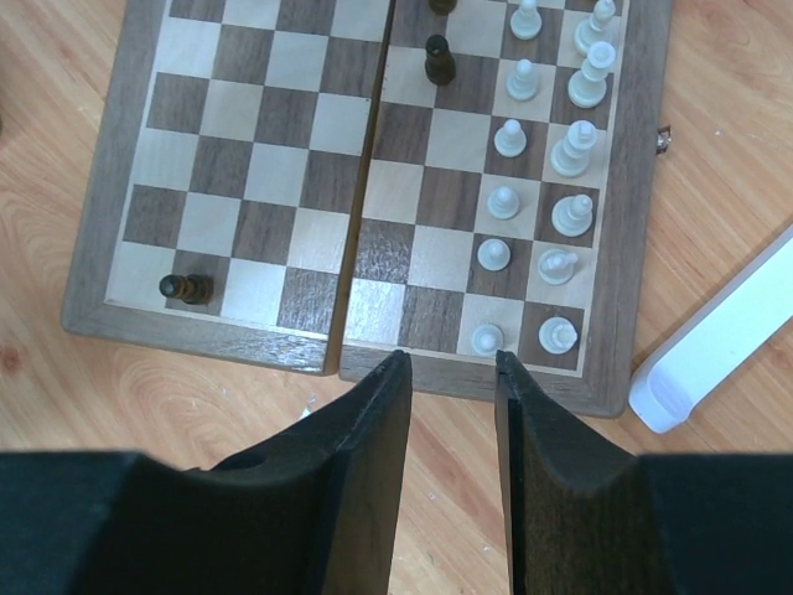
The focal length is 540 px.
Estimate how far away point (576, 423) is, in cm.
9.4
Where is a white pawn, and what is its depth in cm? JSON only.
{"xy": [585, 89], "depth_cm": 26.4}
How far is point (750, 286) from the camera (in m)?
0.269
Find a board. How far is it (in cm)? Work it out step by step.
Pixel: (425, 291)
Endpoints: (369, 175), (647, 211)
Span in the image = √((647 − 369)² + (211 − 175)²) = 280 px
Real span ≈ 14.2 cm
Distance = focal length × real span / span in the image = 540 × 14.2 / 280 = 27.4 cm
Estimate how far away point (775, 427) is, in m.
0.284
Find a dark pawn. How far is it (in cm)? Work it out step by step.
Pixel: (440, 67)
Endpoints: (440, 35), (440, 84)
Span in the image = 84 − 35 = 49 px
Real span ≈ 2.5 cm
Distance = focal length × real span / span in the image = 540 × 2.5 / 49 = 27.6 cm
